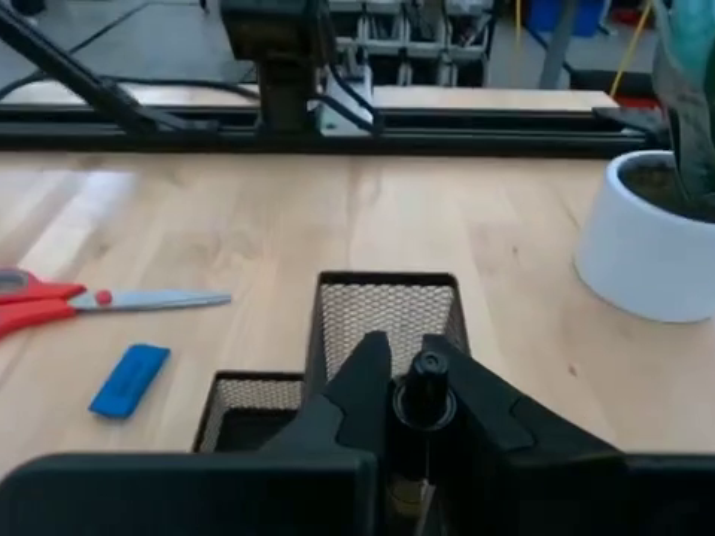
Any idea how far pixel (18, 358) is from pixel (574, 128)? Give it in inches. Just the number.
Answer:
20.0
Does pixel (574, 128) lie beyond 39 inches of the camera? (yes/no)
Answer:
no
Relative to the slim dark pen located at (420, 390), how far back does pixel (519, 253) sit? Give it in inches. Just the number.
Answer:
10.8
